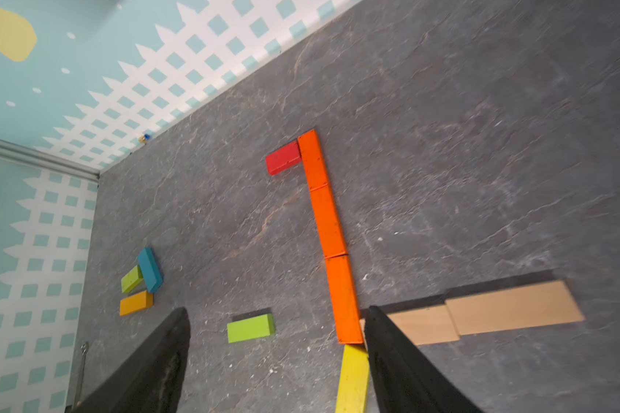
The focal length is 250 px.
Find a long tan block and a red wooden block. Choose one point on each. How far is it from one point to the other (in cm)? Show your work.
Long tan block: at (540, 304), depth: about 21.5 cm
Red wooden block: at (285, 158), depth: about 39.9 cm
Offset across the image: about 26.0 cm
Depth offset = 39.9 - 21.5 = 18.4 cm
Total distance = sqrt(offset across the image^2 + depth offset^2) = sqrt(26.0^2 + 18.4^2) = 31.9 cm
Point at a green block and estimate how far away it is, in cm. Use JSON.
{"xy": [258, 327], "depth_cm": 34.8}
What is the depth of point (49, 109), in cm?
58.9
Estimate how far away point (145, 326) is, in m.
0.493
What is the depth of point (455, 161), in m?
0.287
